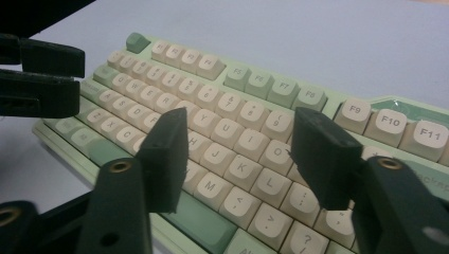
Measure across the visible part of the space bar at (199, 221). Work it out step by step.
Real span ≈ 1.7 cm
Opposite edges: (190, 236), (208, 208)
Apparent span = √((208 - 190)² + (236 - 208)²) = 33 px
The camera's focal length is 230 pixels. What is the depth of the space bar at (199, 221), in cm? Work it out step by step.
Depth = focal length × real span / apparent span = 230 × 1.7 / 33 = 11.8 cm
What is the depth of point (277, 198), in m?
0.123
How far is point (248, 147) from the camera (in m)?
0.142
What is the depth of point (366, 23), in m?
0.253
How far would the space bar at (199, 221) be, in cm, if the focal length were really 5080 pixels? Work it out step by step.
Depth = focal length × real span / apparent span = 5080 × 1.7 / 33 = 261.7 cm
